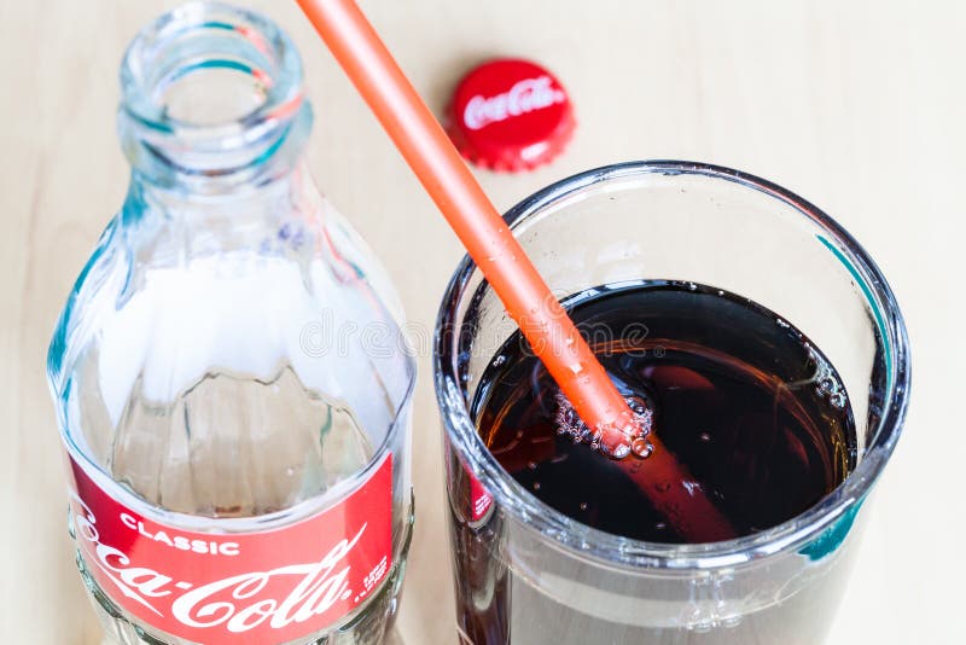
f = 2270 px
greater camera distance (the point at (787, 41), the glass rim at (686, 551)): point at (787, 41)
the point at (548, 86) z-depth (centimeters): 57
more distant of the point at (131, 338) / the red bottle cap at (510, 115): red bottle cap at (510, 115)
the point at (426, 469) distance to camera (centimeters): 52
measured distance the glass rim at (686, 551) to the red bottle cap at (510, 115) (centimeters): 19
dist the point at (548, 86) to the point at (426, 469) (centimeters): 11
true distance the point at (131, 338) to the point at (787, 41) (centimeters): 22
